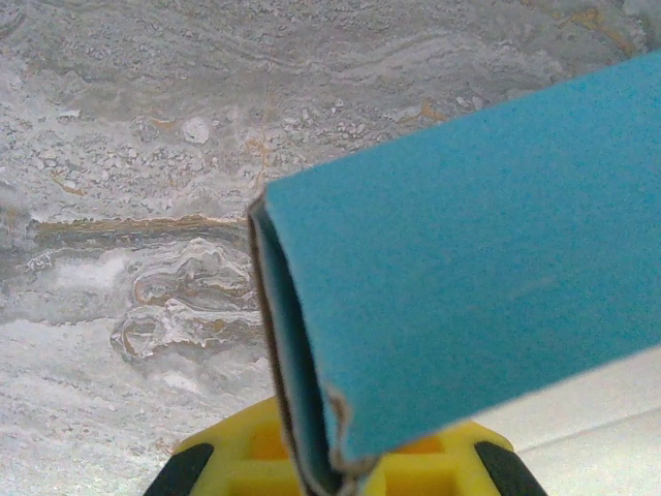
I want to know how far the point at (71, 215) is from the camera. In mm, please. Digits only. 175
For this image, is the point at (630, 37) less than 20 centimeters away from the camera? Yes
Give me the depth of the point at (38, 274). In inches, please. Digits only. 7.2
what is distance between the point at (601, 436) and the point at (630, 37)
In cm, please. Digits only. 15.7
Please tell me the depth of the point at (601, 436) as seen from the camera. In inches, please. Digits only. 6.7
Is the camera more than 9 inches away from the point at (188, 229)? No
